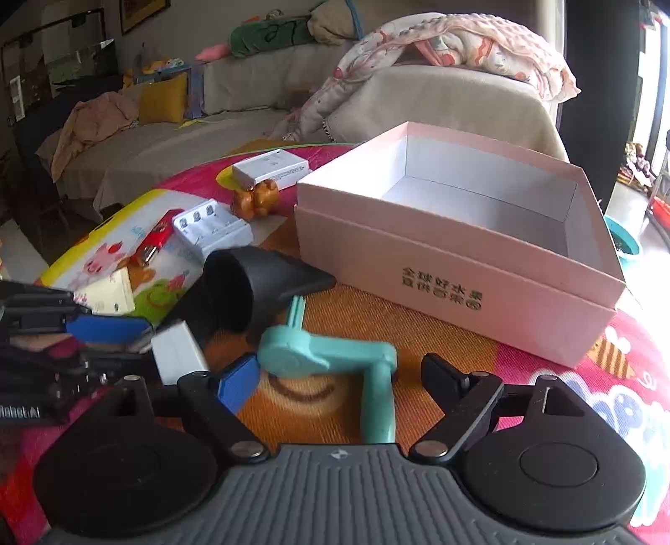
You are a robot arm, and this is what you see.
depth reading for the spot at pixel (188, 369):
5 inches
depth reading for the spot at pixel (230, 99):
46 inches
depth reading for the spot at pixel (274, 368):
6 inches
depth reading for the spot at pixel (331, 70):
37 inches
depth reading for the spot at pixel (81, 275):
9 inches
